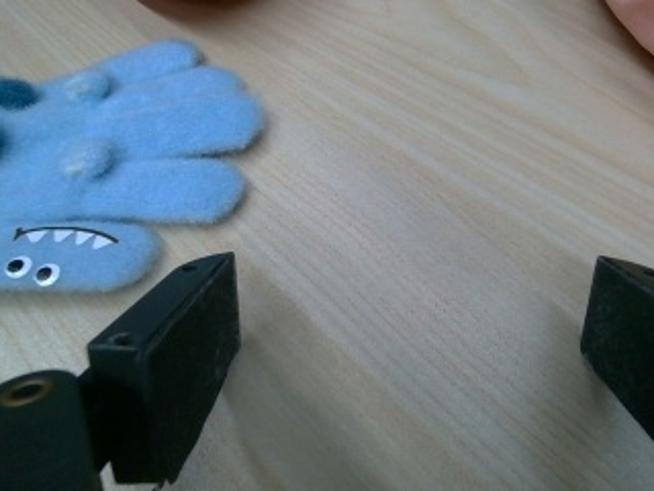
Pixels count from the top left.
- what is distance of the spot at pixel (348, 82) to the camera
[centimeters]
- It's roughly 14.6 cm from the lens.
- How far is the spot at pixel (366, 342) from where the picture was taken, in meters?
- I'd estimate 0.104 m.
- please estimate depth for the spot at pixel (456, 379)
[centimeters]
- Approximately 9.8 cm.
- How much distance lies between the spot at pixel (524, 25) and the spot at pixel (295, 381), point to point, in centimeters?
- It's about 14.5 cm.
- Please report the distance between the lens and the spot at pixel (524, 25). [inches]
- About 6.1 in.
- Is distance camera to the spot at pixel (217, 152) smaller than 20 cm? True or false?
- true
